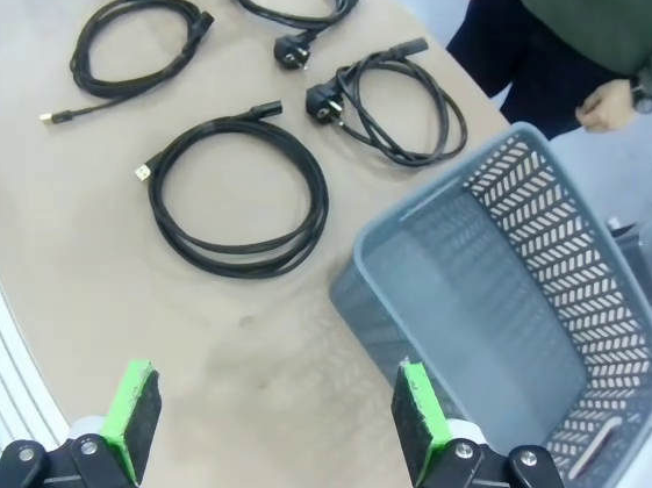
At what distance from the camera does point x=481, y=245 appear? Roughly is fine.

Approximately 0.43m.

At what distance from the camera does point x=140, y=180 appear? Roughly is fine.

Approximately 0.38m.

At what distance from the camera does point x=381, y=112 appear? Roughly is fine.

Approximately 0.46m.

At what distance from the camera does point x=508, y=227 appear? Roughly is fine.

Approximately 0.42m.

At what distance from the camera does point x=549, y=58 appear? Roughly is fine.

Approximately 0.67m.

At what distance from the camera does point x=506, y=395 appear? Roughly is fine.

Approximately 0.39m.

